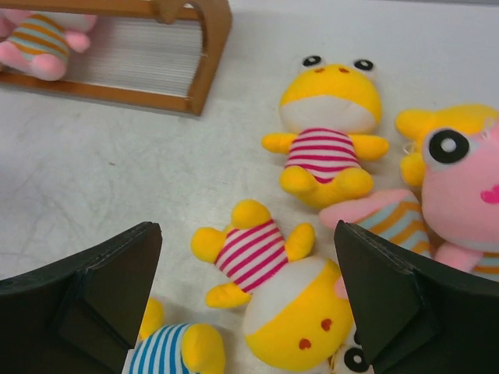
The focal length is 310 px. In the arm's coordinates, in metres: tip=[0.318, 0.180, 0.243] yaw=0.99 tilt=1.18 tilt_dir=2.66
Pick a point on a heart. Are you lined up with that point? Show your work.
Heart: pixel (489, 196)
Where the gripper would land if lowered vertically: (285, 255)
Offset right in the picture ~ 0.162 m
Offset up in the picture ~ 0.034 m
Picture right, in the arm's axes = (cos(yaw), sin(yaw)) = (cos(0.99), sin(0.99)) = (0.549, 0.836)
Picture up, in the arm's axes = (-sin(yaw), cos(yaw)) = (-0.836, 0.549)
Move = offset right * picture right + offset up * picture up = 0.162 * (0.549, 0.836) + 0.034 * (-0.836, 0.549) = (0.061, 0.154) m
Target = tip + move = (0.318, 0.180) + (0.061, 0.154) = (0.379, 0.334) m
Distance to move = sqrt(0.061**2 + 0.154**2) = 0.166 m
Lined up (within 0.02 m)? 0.166 >= 0.02, so no
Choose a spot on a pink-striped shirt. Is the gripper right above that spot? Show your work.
Pink-striped shirt: pixel (323, 151)
Where the gripper would land if lowered vertically: (285, 255)
Offset right in the picture ~ 0.047 m
Offset up in the picture ~ 0.111 m
Picture right, in the arm's axes = (cos(yaw), sin(yaw)) = (cos(0.99), sin(0.99)) = (0.549, 0.836)
Picture up, in the arm's axes = (-sin(yaw), cos(yaw)) = (-0.836, 0.549)
Move = offset right * picture right + offset up * picture up = 0.047 * (0.549, 0.836) + 0.111 * (-0.836, 0.549) = (-0.067, 0.100) m
Target = tip + move = (0.318, 0.180) + (-0.067, 0.100) = (0.251, 0.280) m
Distance to move = sqrt((-0.067)**2 + 0.100**2) = 0.120 m
Lined up (within 0.02 m)? 0.120 >= 0.02, so no
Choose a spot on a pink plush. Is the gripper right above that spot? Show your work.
Pink plush: pixel (388, 213)
Where the gripper would land if lowered vertically: (285, 255)
Offset right in the picture ~ 0.099 m
Offset up in the picture ~ 0.033 m
Picture right, in the arm's axes = (cos(yaw), sin(yaw)) = (cos(0.99), sin(0.99)) = (0.549, 0.836)
Picture up, in the arm's axes = (-sin(yaw), cos(yaw)) = (-0.836, 0.549)
Move = offset right * picture right + offset up * picture up = 0.099 * (0.549, 0.836) + 0.033 * (-0.836, 0.549) = (0.027, 0.101) m
Target = tip + move = (0.318, 0.180) + (0.027, 0.101) = (0.345, 0.281) m
Distance to move = sqrt(0.027**2 + 0.101**2) = 0.105 m
Lined up (within 0.02 m)? 0.105 >= 0.02, so no
